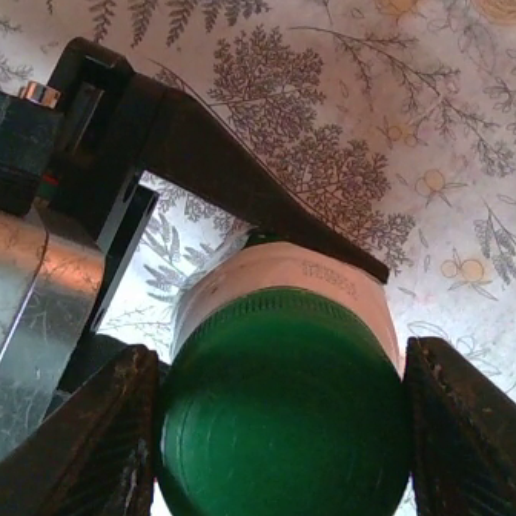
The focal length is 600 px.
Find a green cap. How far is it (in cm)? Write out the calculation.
Location: (280, 473)
Endpoints: (162, 410), (406, 410)
Apparent size = 406 − 162 = 244 px
Real size ≈ 3.6 cm
Depth = focal length × real size ÷ apparent size = 600 × 3.6 ÷ 244 = 8.9 cm
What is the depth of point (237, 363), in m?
0.089
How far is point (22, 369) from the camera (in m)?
0.080
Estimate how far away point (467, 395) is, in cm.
7.0
